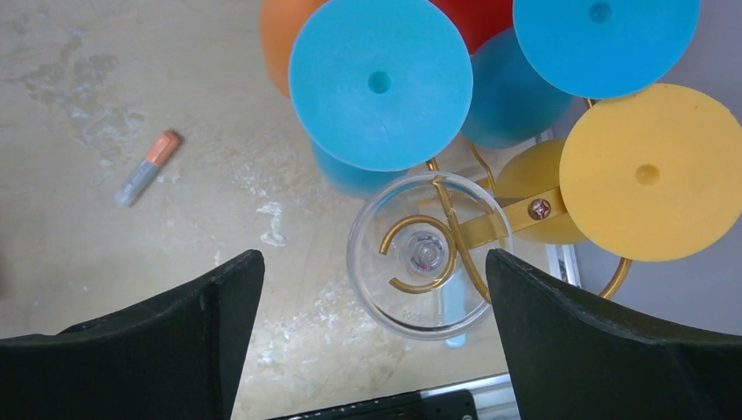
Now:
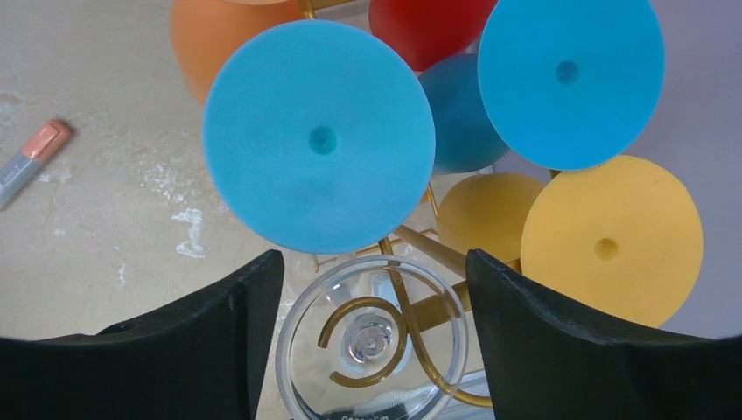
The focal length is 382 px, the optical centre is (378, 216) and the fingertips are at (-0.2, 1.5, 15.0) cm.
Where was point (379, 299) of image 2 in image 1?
[430, 217]
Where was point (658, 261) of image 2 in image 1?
[703, 184]
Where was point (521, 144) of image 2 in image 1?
[555, 78]
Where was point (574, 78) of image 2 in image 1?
[607, 17]
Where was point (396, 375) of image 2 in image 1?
[450, 284]
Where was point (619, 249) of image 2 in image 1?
[660, 175]
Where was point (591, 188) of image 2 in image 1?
[628, 116]
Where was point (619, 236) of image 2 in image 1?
[660, 162]
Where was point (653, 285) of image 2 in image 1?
[698, 208]
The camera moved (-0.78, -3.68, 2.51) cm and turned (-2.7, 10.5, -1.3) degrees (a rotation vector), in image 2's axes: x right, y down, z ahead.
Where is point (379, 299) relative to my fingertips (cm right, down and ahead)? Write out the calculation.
Same point in image 1: (430, 217)
Lens distortion: small
Corrected for the turn = (430, 217) rotated by (2.7, -10.5, 1.3) degrees = (360, 199)
Disparity in y = 199 − 299 = -100 px
Pixels from centre = 199 − 216 = -17 px
Depth = (focal length × move down − pixels from centre × move ahead) / disparity = (382 × (-3.68) − (-17) × 2.51) / (-100) = (-1405.76 − (-42.67)) / (-100) = -1363.09 / (-100) = 13.6 cm
Right of the camera = (x − centre x) × depth / focal length = (379 − 378) × 13.6 / 382 = 0.0 cm
Down from the camera = (y − centre y) × depth / focal length = (299 − 216) × 13.6 / 382 = 3.0 cm
From the fingertips = (right, down, depth) − fingertips = (0.0, 3.0, 13.6) − (-0.2, 1.5, 15.0) = (0.2, 1.5, -1.4) cm
Is that point where the fingertips would close? yes
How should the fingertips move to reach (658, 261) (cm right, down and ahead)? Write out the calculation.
Same point in image 1: (703, 184)
Lens distortion: small
Corrected for the turn = (703, 184) rotated by (2.7, -10.5, 1.3) degrees = (599, 177)
Disparity in y = 177 − 261 = -84 px
Pixels from centre = 177 − 216 = -39 px
Depth = (focal length × move down − pixels from centre × move ahead) / disparity = (382 × (-3.68) − (-39) × 2.51) / (-84) = (-1405.76 − (-97.89)) / (-84) = -1307.87 / (-84) = 15.6 cm
Right of the camera ≈ 11.6 cm
Down from the camera ≈ 1.9 cm
From the fingertips = (right, down, depth) − fingertips = (11.6, 1.9, 15.6) − (-0.2, 1.5, 15.0) = (11.8, 0.4, 0.6) cm
Is that point where the fingertips would close? no
